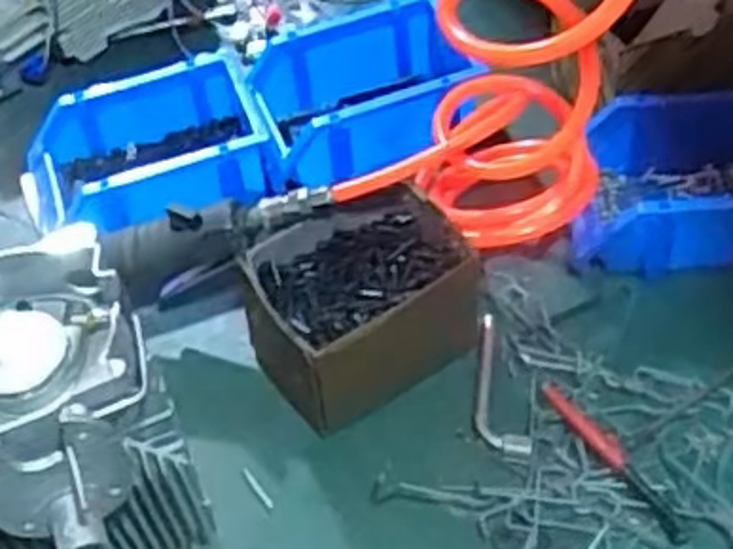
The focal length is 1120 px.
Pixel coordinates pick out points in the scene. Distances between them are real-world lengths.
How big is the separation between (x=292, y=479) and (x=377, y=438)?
6.3 centimetres

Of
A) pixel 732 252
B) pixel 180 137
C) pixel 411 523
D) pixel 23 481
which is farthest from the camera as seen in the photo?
pixel 180 137

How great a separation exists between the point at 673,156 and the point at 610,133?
0.173ft

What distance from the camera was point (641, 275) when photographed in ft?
2.621

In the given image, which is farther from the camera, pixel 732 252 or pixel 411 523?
pixel 732 252

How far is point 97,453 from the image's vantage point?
1.728 ft

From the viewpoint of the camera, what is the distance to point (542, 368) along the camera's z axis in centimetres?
75.3

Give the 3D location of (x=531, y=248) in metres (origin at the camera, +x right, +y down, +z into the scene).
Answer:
(0.122, -0.019, 0.830)

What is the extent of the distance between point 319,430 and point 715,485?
255 millimetres

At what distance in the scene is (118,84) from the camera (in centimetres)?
87.3

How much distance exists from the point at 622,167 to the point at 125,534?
1.529 ft

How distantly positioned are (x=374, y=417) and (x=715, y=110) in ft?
1.092

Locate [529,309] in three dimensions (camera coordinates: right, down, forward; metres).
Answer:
(0.117, 0.025, 0.806)

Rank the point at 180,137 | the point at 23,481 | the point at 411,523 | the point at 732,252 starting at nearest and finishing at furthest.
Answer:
1. the point at 23,481
2. the point at 411,523
3. the point at 732,252
4. the point at 180,137

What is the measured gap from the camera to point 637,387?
0.745 m

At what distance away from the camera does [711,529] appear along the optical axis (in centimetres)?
67.4

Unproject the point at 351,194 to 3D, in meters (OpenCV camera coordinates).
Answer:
(-0.010, -0.053, 0.734)

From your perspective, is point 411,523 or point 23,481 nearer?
point 23,481

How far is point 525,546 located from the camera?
680mm

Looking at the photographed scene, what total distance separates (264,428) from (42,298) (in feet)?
0.687

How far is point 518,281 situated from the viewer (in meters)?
0.816

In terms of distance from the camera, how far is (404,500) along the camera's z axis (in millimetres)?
713

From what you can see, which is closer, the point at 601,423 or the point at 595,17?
the point at 595,17
